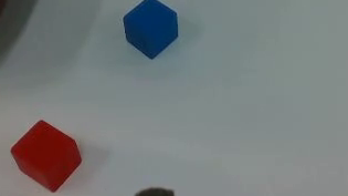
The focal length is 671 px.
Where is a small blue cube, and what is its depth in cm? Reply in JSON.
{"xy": [150, 28], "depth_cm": 49.1}
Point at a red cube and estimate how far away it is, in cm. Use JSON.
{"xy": [46, 155], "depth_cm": 42.3}
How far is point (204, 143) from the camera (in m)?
0.459
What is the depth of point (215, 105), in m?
0.479
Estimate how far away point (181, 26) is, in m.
0.530
